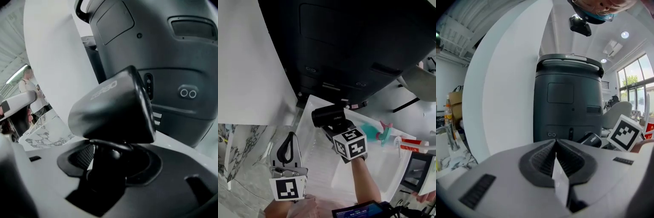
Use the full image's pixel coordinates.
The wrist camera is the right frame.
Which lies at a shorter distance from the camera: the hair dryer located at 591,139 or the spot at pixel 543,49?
The hair dryer located at 591,139.
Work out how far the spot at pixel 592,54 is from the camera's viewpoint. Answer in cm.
338.0 cm.
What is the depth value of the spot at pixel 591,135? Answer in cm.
17.6 cm.
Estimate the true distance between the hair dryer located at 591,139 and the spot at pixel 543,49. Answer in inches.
248.5 in.
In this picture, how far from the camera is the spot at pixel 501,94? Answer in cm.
14.4 cm.
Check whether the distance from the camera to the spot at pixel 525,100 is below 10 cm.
No.
